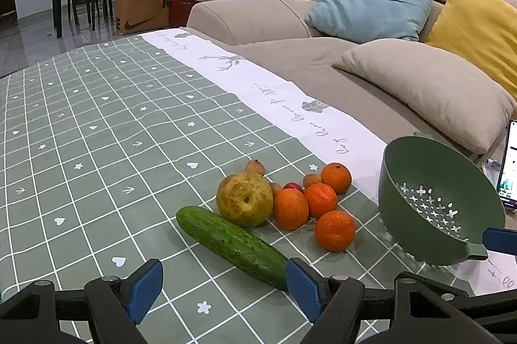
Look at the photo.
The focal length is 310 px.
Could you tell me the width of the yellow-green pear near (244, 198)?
62 mm.
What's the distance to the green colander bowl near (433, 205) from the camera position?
392 mm.
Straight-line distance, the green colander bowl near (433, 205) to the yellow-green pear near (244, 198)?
309 mm.
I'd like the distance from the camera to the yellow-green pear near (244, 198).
316 mm.
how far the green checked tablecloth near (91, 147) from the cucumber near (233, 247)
302 mm.
